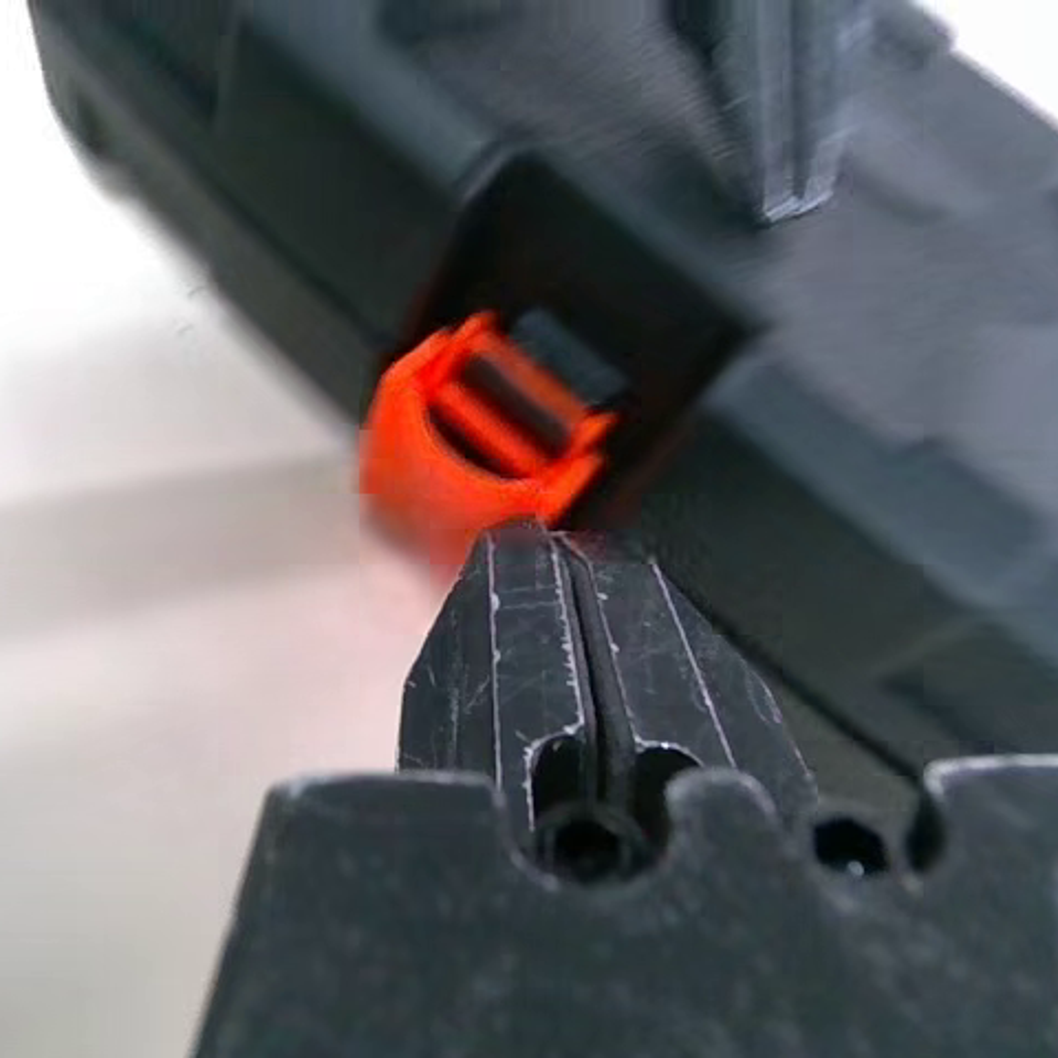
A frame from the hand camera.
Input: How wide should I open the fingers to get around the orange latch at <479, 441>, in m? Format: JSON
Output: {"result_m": 0.03}
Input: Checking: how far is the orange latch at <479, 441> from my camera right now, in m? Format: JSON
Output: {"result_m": 0.12}
